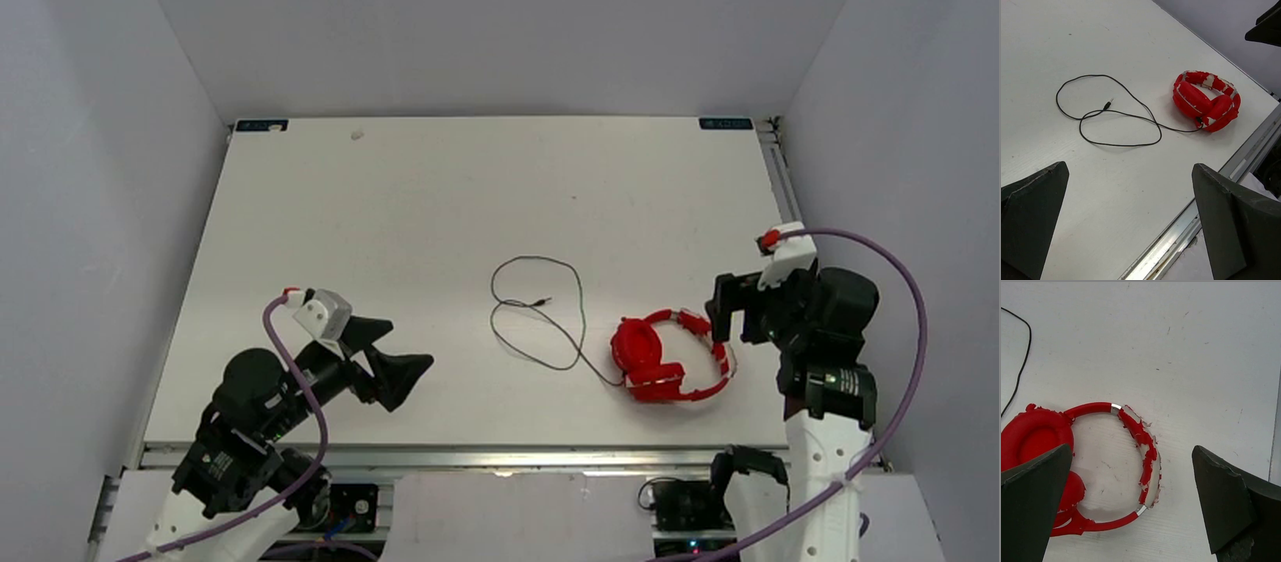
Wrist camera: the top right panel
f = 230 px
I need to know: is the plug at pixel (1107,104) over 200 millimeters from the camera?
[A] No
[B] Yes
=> [B]
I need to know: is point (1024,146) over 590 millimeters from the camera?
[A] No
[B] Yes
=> [A]
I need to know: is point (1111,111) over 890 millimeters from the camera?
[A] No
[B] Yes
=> [A]
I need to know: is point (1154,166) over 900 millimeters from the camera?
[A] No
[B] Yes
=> [A]
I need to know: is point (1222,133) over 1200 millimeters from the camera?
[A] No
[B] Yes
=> [A]
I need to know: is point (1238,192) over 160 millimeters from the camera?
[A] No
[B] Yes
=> [A]
